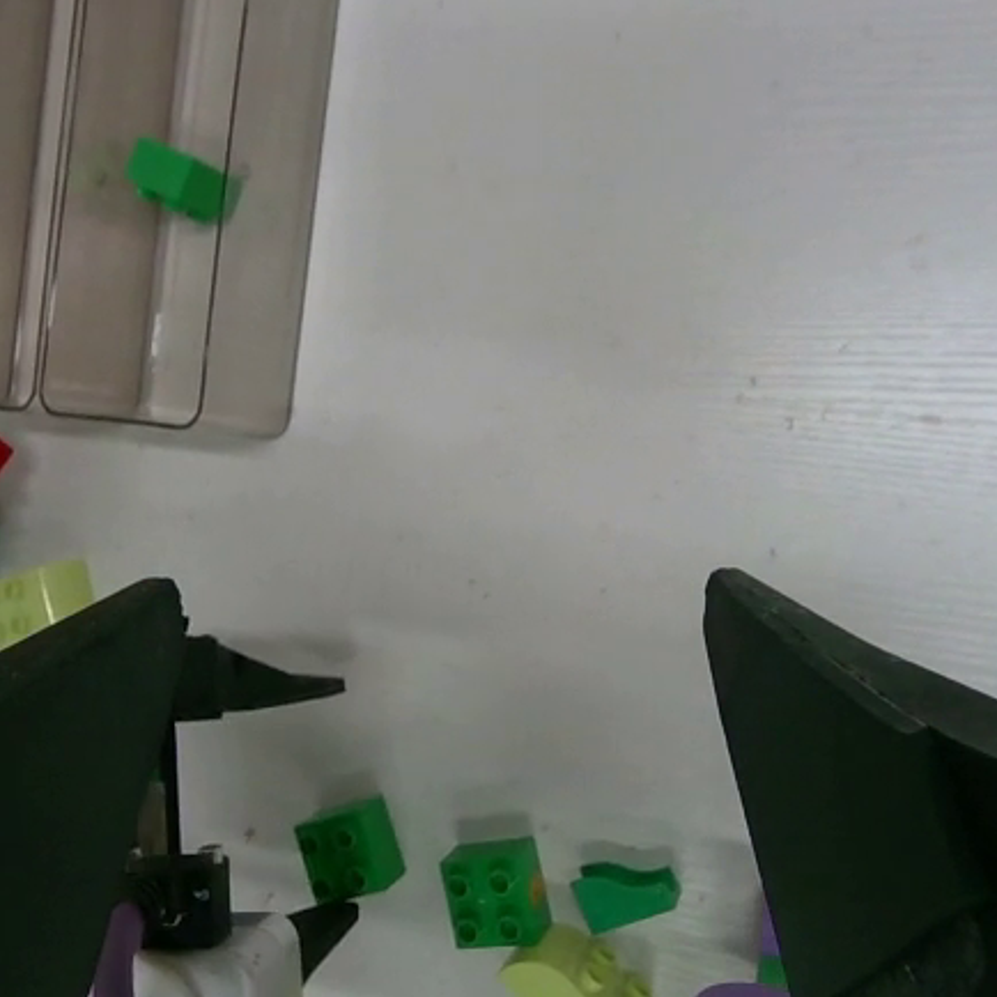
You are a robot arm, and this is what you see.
**If the image were rotated a full 360 degrees, which side would the green brick near 348,846 be on, left or right?**
left

**If the hand sits mid-frame, which side of it, right or left, has less room to spare because of the green brick near 348,846?**
left

